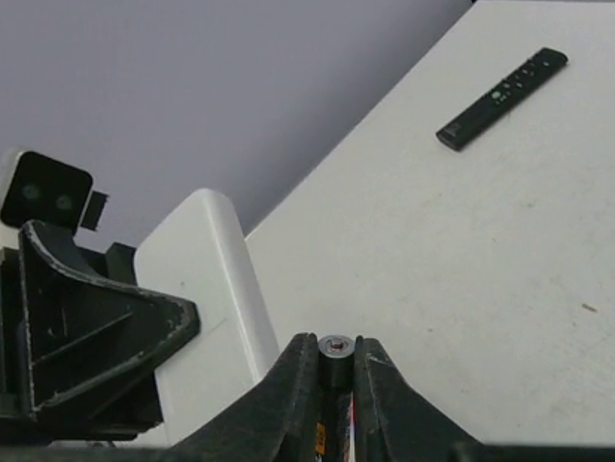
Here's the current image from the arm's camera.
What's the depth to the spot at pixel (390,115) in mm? It's 717 millimetres away.
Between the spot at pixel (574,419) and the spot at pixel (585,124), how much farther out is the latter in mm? Estimated 175 millimetres.
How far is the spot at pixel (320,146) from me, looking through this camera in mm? About 797 millimetres.
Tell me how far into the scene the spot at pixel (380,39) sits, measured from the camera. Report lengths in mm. About 797 millimetres.
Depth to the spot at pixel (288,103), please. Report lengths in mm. About 750 millimetres from the camera.
